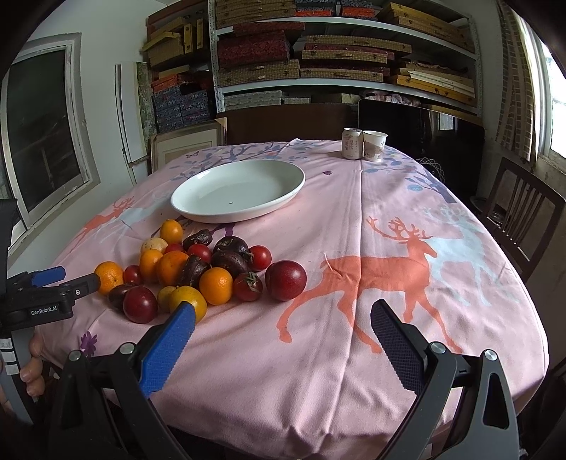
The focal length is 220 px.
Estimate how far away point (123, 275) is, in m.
0.220
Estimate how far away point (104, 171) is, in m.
1.027
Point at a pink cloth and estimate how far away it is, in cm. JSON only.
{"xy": [264, 380], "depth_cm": 13.5}
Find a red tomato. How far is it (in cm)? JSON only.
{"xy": [260, 261], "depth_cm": 23.7}
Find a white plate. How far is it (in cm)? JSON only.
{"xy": [246, 189], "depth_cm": 42.8}
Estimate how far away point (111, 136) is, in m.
1.010
